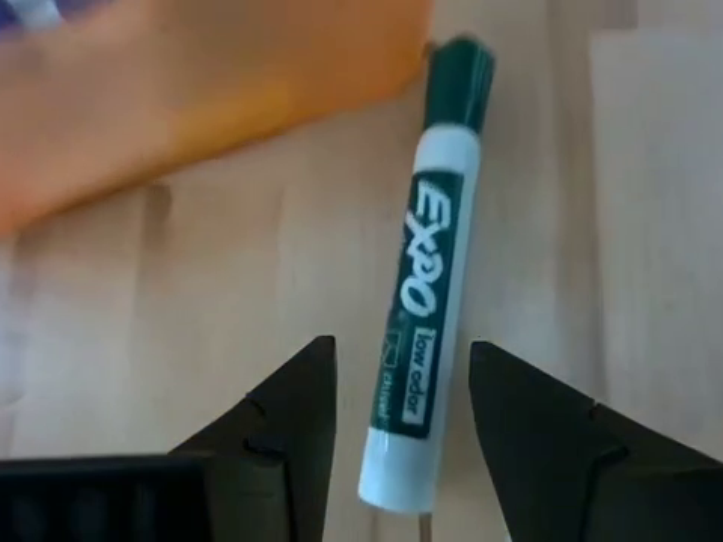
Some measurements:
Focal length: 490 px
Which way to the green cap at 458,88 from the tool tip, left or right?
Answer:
right
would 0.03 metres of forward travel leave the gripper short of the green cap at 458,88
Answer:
yep
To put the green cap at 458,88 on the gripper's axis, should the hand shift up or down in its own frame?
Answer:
up
